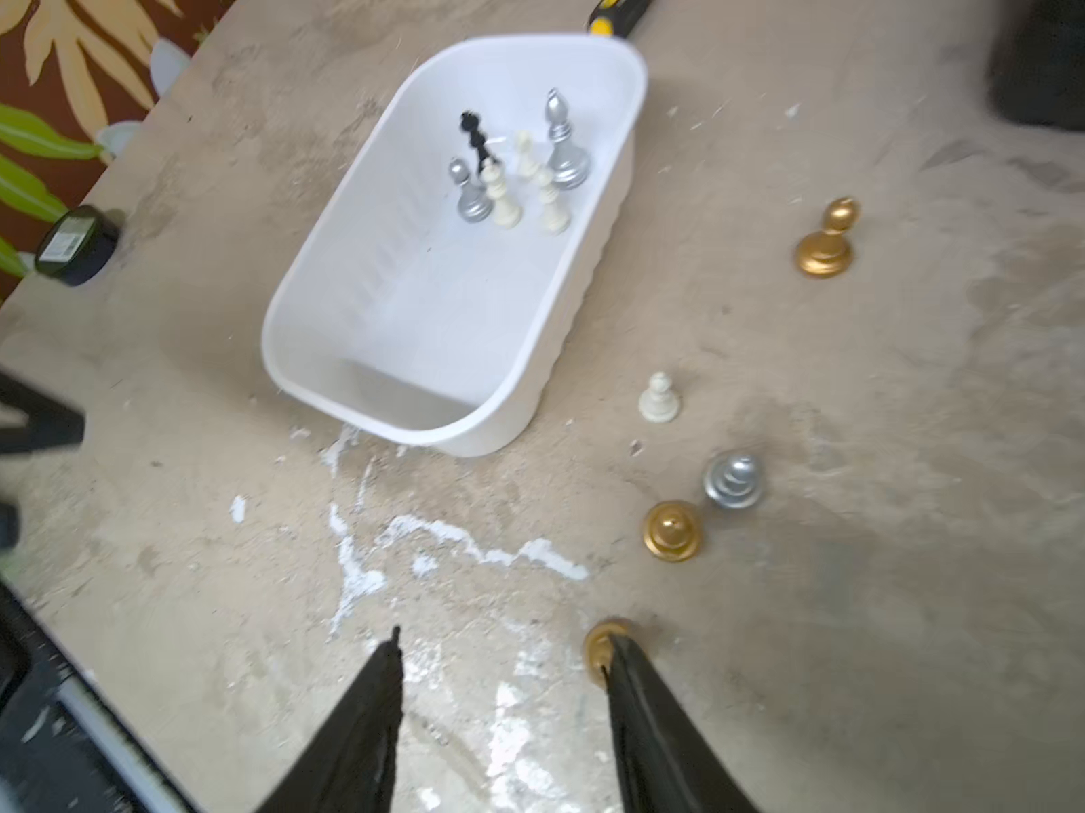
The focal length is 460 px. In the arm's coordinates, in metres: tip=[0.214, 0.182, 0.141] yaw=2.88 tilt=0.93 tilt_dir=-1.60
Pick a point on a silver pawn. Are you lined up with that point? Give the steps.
Silver pawn: at (731, 482)
Where the gripper would land, going straight down: (588, 649)
Gap right in the picture ≈ 0.069 m
Gap up in the picture ≈ 0.064 m
Picture right, in the arm's axes = (cos(yaw), sin(yaw)) = (cos(2.88), sin(2.88)) = (-0.966, 0.259)
Picture up, in the arm's axes = (-sin(yaw), cos(yaw)) = (-0.259, -0.966)
Move = gap right × picture right + gap up × picture up = 0.069 × (-0.966, 0.259) + 0.064 × (-0.259, -0.966) = (-0.083, -0.044) m
Target = tip + move = (0.214, 0.182) + (-0.083, -0.044) = (0.131, 0.138) m
Distance to move = √((-0.083)² + (-0.044)²) = 0.094 m
Lined up (within 0.02 m)? 0.094 ≥ 0.02, so no
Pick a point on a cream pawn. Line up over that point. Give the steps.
Cream pawn: at (657, 398)
Where the gripper would land, going straight down: (588, 649)
Gap right in the picture ≈ 0.042 m
Gap up in the picture ≈ 0.105 m
Picture right, in the arm's axes = (cos(yaw), sin(yaw)) = (cos(2.88), sin(2.88)) = (-0.966, 0.259)
Picture up, in the arm's axes = (-sin(yaw), cos(yaw)) = (-0.259, -0.966)
Move = gap right × picture right + gap up × picture up = 0.042 × (-0.966, 0.259) + 0.105 × (-0.259, -0.966) = (-0.068, -0.091) m
Target = tip + move = (0.214, 0.182) + (-0.068, -0.091) = (0.146, 0.091) m
Distance to move = √((-0.068)² + (-0.091)²) = 0.114 m
Lined up before moving (within 0.02 m)? 0.114 ≥ 0.02, so no
